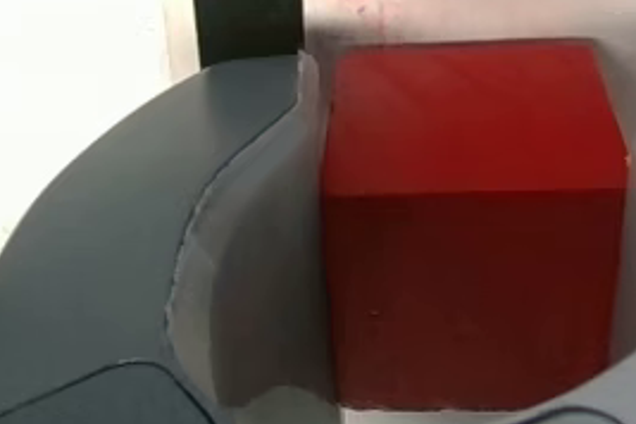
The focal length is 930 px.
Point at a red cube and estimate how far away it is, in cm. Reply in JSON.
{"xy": [477, 156], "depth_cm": 12.3}
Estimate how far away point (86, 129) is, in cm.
16.9
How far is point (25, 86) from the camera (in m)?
0.165
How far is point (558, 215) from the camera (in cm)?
11.8
